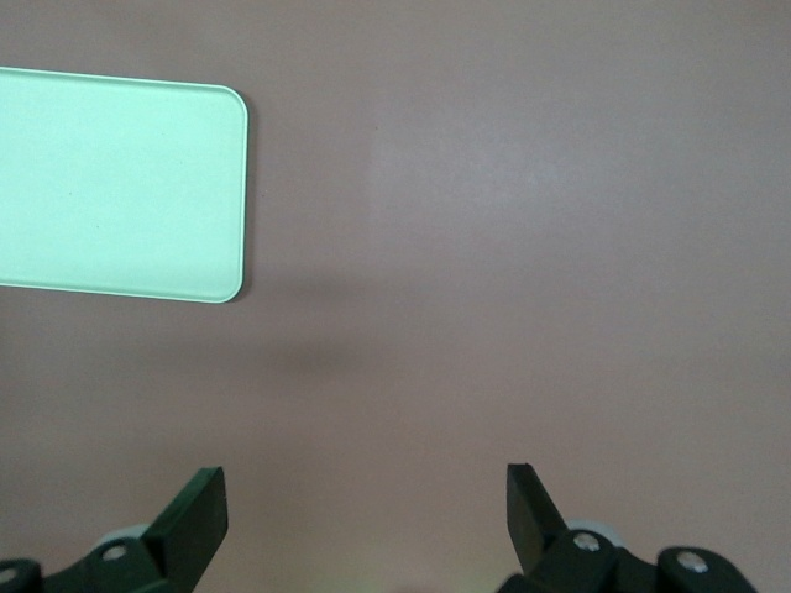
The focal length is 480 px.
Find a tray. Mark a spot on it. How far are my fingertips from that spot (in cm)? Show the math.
Where the fingertips would meet: pixel (367, 472), depth ≈ 16.4 cm
Tray: pixel (121, 169), depth ≈ 59.0 cm
Ahead = object depth - fingertip depth = 59.0 - 16.4 = 42.6 cm
Right of the fingertips ≈ -33.3 cm
Down from the fingertips ≈ -22.0 cm
Straight-line distance = sqrt(ahead^2 + right^2 + down^2) = sqrt(42.6^2 + (-33.3)^2 + (-22.0)^2) = 58.4 cm
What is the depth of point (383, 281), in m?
0.61
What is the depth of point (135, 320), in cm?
62.8
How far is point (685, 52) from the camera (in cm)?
55.5
